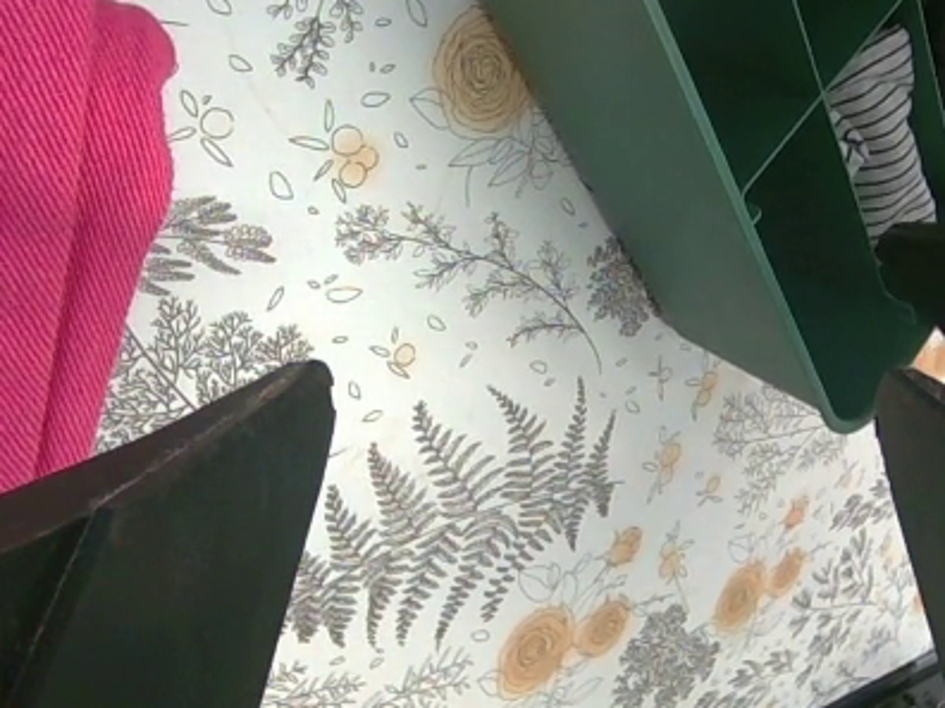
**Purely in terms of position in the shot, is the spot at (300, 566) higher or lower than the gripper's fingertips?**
Lower.

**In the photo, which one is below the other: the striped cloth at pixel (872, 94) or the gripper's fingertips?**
The gripper's fingertips.

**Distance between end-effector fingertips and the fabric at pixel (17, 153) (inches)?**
4.5

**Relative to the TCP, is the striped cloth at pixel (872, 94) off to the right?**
Yes.

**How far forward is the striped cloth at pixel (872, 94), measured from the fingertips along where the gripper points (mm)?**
180

